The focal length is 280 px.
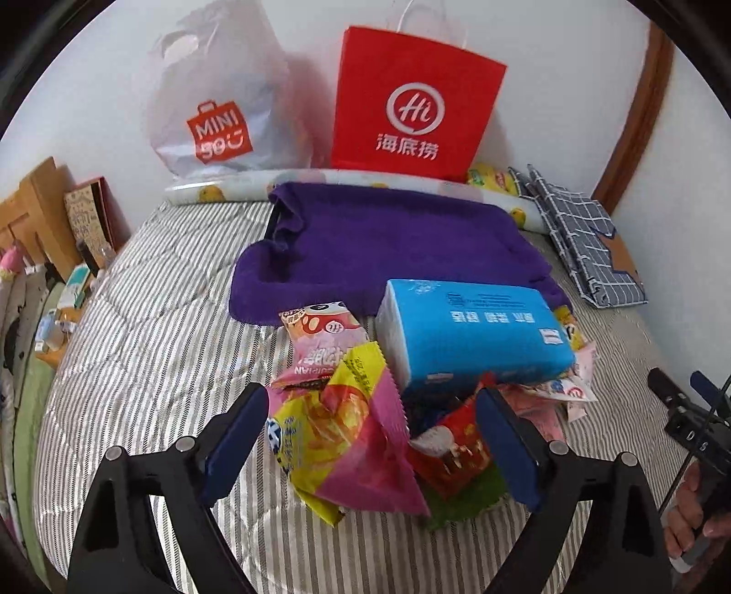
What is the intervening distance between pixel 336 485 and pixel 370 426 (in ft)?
0.118

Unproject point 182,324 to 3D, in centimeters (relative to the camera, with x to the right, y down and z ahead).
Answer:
(-17.5, 1.2, 21.9)

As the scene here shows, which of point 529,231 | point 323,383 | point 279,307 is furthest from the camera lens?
point 529,231

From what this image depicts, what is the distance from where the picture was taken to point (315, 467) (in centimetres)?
11.9

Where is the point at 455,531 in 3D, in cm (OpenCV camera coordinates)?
(5.8, 15.1, 14.3)

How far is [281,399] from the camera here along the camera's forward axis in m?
0.151

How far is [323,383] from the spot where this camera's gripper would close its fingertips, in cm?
4.1

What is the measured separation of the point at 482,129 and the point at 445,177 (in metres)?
0.107

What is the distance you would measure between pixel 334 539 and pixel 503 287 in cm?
23.4

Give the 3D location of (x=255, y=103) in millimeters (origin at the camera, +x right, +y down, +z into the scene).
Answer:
(-151, -272, 270)

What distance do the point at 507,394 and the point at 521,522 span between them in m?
0.108

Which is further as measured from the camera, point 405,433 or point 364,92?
point 364,92

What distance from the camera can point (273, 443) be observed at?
13.3 cm

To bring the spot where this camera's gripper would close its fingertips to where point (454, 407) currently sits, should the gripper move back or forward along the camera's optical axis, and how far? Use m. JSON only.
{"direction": "forward", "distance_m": 0.056}

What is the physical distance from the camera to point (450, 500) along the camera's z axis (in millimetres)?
133

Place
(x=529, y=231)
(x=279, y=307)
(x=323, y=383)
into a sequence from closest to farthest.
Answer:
(x=323, y=383) < (x=279, y=307) < (x=529, y=231)

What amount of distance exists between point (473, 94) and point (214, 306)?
43.3 centimetres

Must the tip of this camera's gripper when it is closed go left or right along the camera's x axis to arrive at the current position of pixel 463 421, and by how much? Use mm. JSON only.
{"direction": "right", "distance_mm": 47}

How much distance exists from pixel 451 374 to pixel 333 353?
73 mm

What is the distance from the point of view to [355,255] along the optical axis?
310mm

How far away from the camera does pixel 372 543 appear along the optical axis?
5.29 inches

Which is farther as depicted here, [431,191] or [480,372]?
[431,191]

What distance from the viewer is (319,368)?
16.4 centimetres

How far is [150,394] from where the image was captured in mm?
170

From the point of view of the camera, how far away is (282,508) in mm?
141

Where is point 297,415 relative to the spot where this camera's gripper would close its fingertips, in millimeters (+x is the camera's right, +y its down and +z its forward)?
(-37, 18, 2)

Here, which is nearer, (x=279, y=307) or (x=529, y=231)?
(x=279, y=307)
